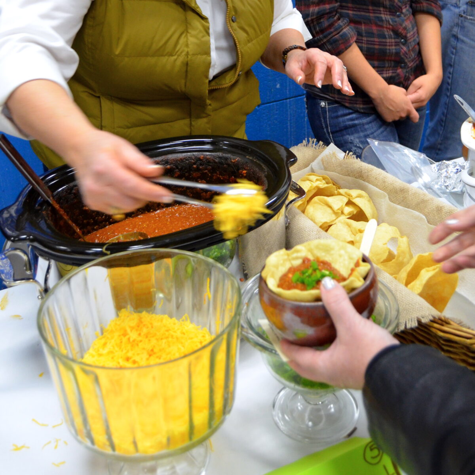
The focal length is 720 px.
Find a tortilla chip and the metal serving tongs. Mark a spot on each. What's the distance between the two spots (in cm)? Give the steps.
Tortilla chip: pixel (313, 251), depth ≈ 82.3 cm
Metal serving tongs: pixel (202, 187), depth ≈ 84.8 cm
Offset across the image ≈ 14.9 cm
Depth offset = 84.8 − 82.3 = 2.5 cm
Straight-line distance = √(offset across the image² + depth offset²) = √(14.9² + 2.5²) = 15.1 cm
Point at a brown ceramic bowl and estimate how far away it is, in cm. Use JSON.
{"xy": [314, 313], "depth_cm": 74.3}
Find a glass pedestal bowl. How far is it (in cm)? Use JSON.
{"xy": [301, 392], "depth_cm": 82.9}
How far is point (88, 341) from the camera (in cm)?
84.0
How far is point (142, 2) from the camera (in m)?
1.088
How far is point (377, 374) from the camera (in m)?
0.709
